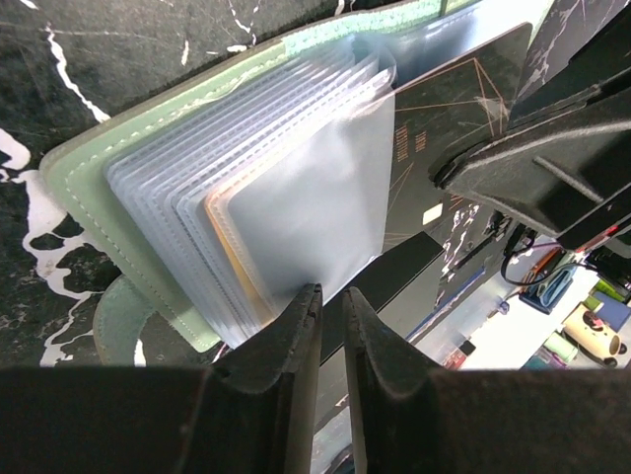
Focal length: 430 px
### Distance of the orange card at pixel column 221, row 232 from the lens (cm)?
10.0 cm

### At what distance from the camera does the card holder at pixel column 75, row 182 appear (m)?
0.088 m

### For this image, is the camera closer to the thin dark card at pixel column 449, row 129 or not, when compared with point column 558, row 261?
yes

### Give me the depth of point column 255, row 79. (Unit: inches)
4.0 in

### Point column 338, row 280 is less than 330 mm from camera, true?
yes

